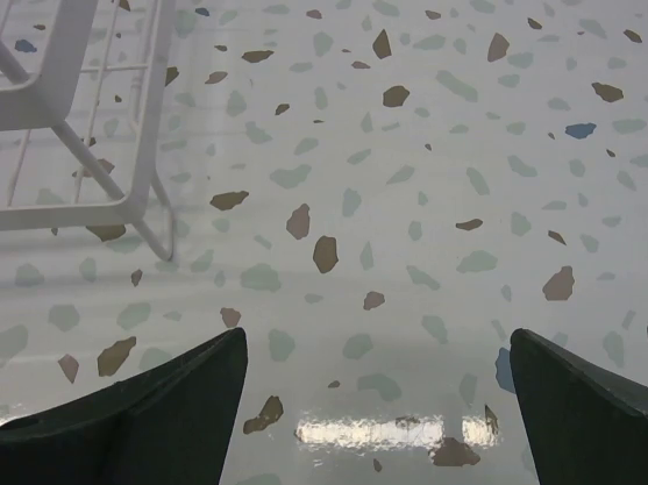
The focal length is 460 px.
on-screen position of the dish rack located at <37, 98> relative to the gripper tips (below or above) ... above
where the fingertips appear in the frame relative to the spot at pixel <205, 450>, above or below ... above
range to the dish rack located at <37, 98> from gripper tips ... 11.9 cm
